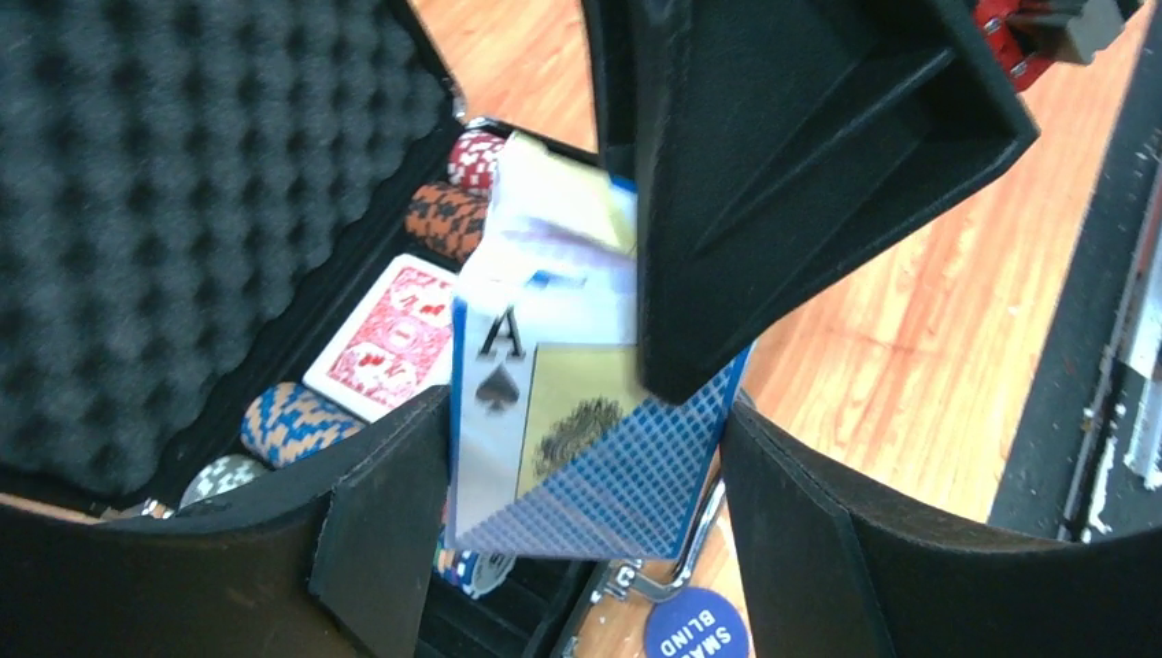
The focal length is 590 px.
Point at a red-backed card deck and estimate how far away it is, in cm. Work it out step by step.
Location: (385, 359)
Edges: (350, 410), (454, 276)
Size in the image = sqrt((454 - 350)^2 + (410 - 276)^2) = 170 px
Actual size: about 9.2 cm
Depth = focal length * actual size / size in the image = 590 * 9.2 / 170 = 31.9 cm
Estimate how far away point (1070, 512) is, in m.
0.282
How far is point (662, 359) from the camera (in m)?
0.117
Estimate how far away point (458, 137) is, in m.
0.368
